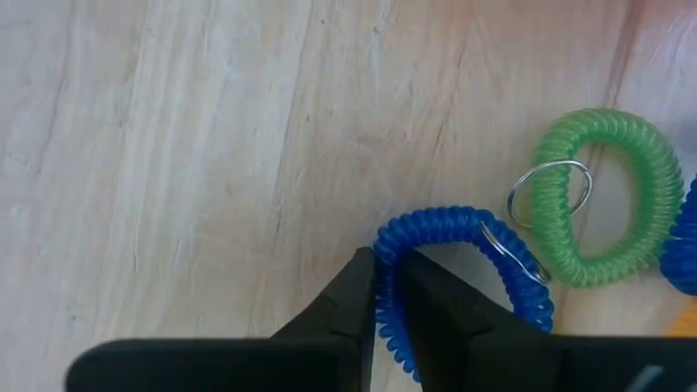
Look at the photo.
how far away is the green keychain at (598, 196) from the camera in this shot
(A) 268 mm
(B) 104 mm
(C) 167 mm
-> B
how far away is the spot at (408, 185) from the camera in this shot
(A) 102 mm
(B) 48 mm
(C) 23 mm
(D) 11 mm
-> A
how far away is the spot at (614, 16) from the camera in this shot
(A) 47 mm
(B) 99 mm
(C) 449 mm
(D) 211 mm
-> B
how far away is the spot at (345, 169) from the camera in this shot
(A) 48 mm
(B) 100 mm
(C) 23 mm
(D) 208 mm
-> B
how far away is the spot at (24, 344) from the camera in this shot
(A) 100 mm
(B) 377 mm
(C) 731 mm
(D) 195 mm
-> A
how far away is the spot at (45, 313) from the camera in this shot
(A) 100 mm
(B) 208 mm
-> A
